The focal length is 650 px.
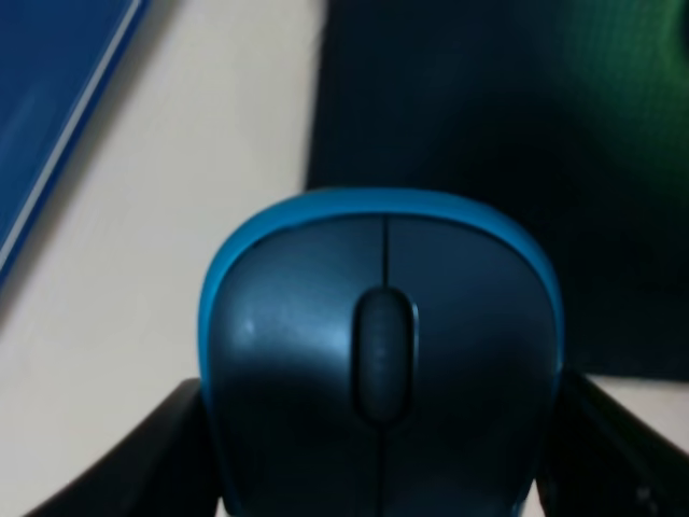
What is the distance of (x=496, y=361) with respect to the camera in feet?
0.311

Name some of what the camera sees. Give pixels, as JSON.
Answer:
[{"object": "mouse", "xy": [377, 324]}]

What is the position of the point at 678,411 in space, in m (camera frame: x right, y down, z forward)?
(0.124, 0.058, 0.244)

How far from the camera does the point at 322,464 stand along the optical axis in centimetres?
9.7

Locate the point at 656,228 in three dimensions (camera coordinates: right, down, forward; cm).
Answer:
(10.3, -0.9, 21.8)

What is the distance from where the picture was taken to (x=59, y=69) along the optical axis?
0.662 feet

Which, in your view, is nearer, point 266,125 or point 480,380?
point 480,380

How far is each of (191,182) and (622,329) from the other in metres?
0.154

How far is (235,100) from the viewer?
0.681 feet

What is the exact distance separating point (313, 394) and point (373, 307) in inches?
0.61

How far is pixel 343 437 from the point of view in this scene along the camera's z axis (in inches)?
3.78

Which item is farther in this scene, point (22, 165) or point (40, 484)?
point (40, 484)

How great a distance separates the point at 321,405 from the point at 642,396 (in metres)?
0.187

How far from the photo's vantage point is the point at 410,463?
0.096m

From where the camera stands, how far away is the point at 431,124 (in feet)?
0.686

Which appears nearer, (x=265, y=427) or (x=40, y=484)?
(x=265, y=427)

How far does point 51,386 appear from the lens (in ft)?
0.755
